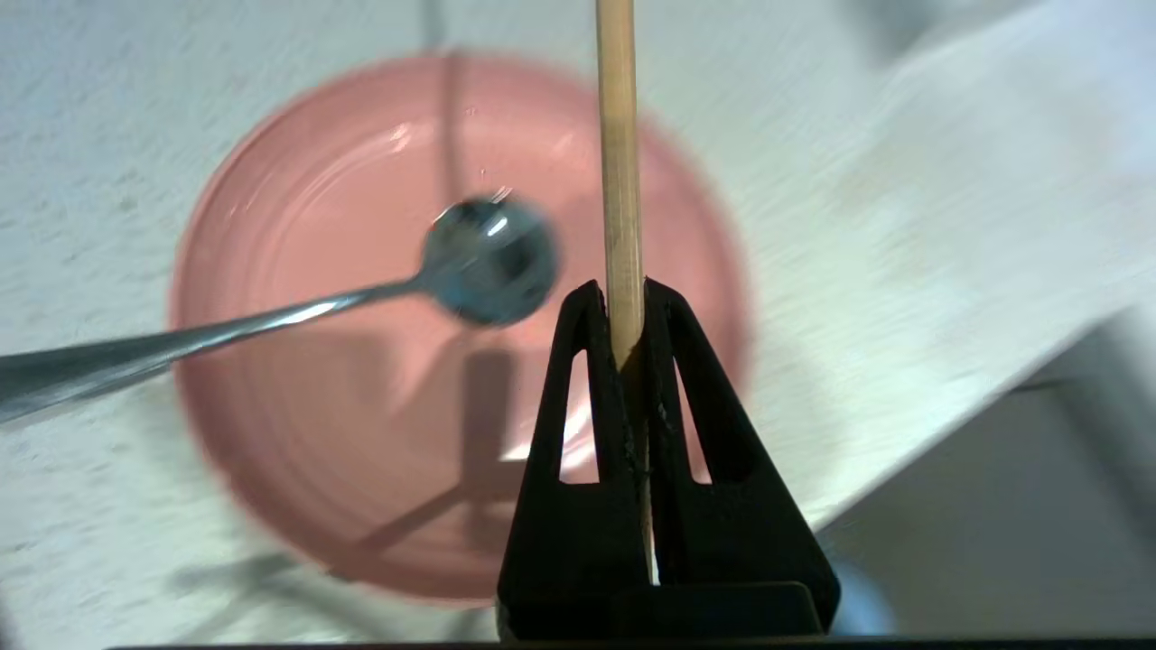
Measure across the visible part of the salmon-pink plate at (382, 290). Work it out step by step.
Actual size ≈ 18.1 cm
Edge pixels: (292, 547), (465, 58)
Size in pixels = √((465 − 292)² + (547 − 58)²) = 519 px
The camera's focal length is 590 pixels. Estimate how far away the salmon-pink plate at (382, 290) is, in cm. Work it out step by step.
Distance from the camera = focal length × actual size ÷ size in pixels = 590 × 18.1 ÷ 519 = 20.6 cm
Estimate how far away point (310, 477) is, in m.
0.19
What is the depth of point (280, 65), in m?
0.24
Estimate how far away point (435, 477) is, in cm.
20.6
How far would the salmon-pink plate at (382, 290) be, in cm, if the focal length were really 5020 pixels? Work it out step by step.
Distance from the camera = focal length × actual size ÷ size in pixels = 5020 × 18.1 ÷ 519 = 175.1 cm
